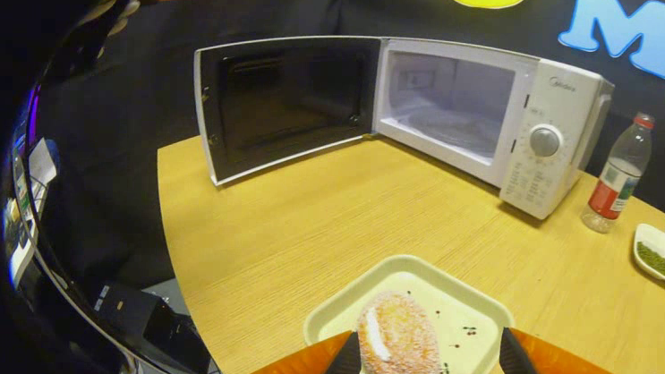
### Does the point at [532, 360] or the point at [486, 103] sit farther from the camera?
the point at [486, 103]

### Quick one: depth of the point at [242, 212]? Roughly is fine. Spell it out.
thirty-eight centimetres

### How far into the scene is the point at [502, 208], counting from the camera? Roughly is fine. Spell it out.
thirty-six centimetres

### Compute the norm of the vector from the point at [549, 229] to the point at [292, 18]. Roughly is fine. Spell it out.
one hundred twenty-two centimetres

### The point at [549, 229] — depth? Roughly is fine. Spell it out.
thirty-one centimetres

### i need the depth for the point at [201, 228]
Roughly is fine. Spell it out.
thirty-five centimetres

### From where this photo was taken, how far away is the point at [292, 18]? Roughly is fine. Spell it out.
one hundred one centimetres

